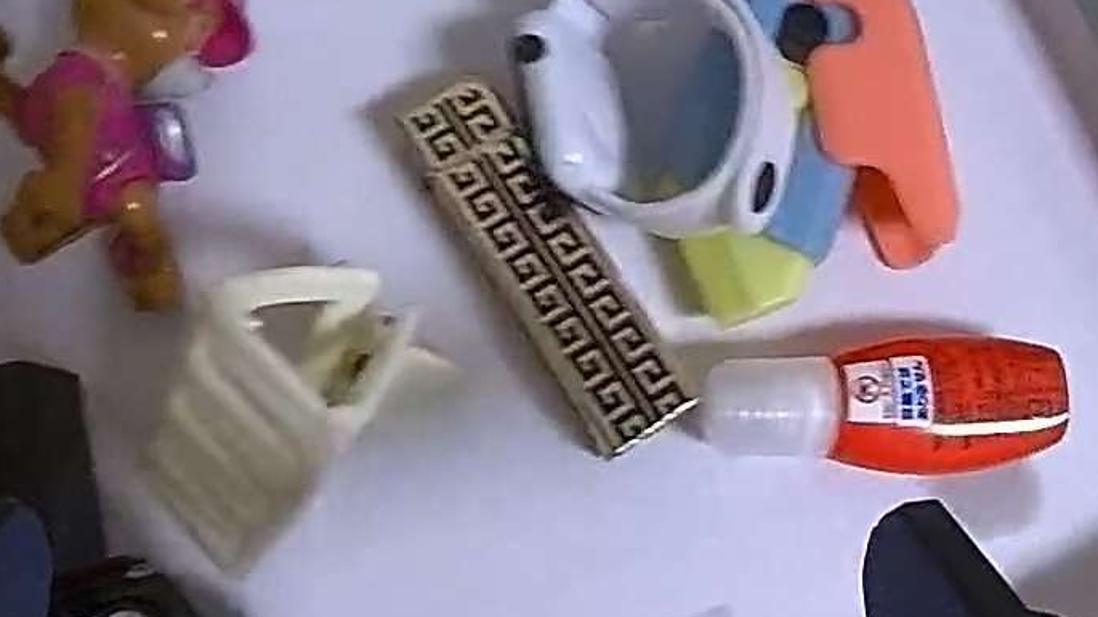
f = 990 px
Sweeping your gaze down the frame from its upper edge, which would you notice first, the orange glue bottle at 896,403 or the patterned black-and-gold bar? the patterned black-and-gold bar
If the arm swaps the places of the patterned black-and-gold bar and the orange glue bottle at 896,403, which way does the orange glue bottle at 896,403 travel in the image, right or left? left
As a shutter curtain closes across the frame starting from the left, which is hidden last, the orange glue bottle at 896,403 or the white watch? the orange glue bottle
